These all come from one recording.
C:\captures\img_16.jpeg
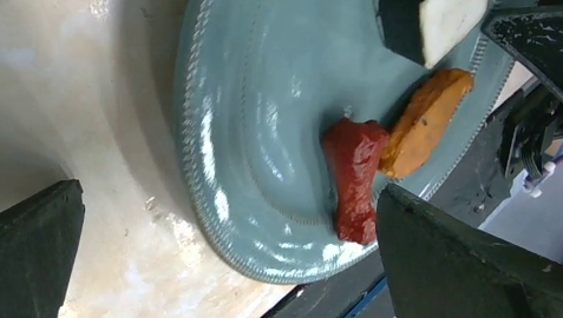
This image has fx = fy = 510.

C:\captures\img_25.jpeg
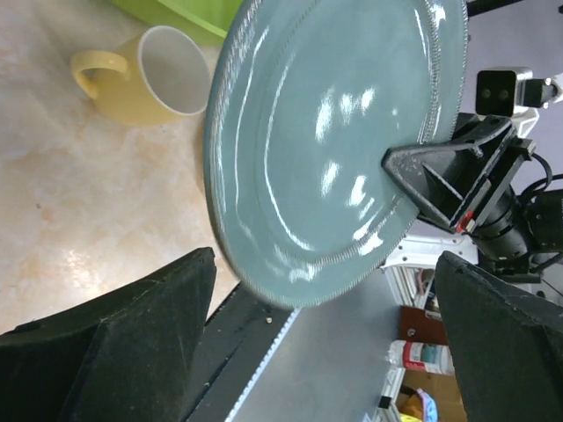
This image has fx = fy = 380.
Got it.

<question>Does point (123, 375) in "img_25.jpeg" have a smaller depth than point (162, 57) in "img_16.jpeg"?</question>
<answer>yep</answer>
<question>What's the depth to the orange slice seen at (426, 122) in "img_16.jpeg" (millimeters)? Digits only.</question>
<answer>240</answer>
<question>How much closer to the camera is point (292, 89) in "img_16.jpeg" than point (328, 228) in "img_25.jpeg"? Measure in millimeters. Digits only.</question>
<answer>49</answer>
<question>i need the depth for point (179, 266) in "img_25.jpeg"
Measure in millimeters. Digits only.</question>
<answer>125</answer>
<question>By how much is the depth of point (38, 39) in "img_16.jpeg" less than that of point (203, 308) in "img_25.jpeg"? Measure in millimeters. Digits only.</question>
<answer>22</answer>
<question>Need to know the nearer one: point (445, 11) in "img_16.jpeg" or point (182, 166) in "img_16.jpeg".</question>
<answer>point (182, 166) in "img_16.jpeg"</answer>
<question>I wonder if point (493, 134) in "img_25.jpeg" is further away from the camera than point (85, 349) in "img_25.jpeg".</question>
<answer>yep</answer>
